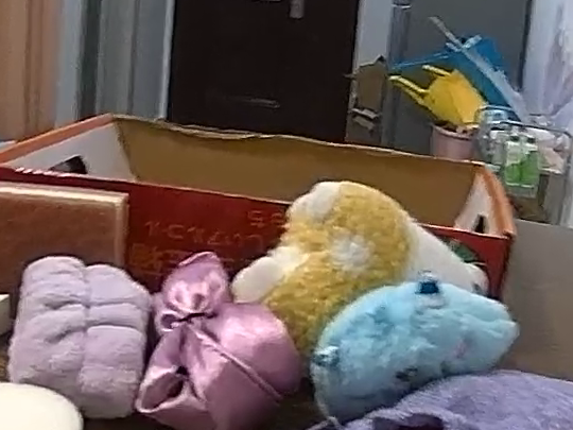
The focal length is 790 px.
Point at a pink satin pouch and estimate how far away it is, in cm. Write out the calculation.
Position in the image: (223, 366)
Opposite edges: (146, 415), (260, 305)
Apparent size = √((260 - 146)² + (415 - 305)²) = 158 px
True size ≈ 6.7 cm
Depth = focal length × true size / apparent size = 790 × 6.7 / 158 = 33.5 cm
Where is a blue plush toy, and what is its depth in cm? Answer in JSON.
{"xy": [400, 338], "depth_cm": 30.7}
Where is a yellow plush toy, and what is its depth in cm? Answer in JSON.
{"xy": [347, 241], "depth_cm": 36.8}
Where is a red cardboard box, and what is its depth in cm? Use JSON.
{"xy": [188, 208], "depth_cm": 45.5}
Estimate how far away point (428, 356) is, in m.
0.307
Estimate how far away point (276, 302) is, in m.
0.357
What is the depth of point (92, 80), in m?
3.979
